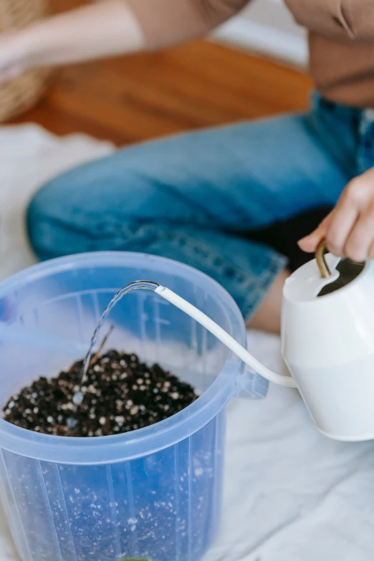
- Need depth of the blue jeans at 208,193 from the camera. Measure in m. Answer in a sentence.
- The z-distance from the camera to the blue jeans at 208,193 is 1.51 m.
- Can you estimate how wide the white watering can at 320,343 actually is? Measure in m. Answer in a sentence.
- The white watering can at 320,343 measures 0.17 m across.
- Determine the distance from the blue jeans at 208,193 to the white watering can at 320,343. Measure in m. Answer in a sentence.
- Between the blue jeans at 208,193 and the white watering can at 320,343, the distance is 0.54 m.
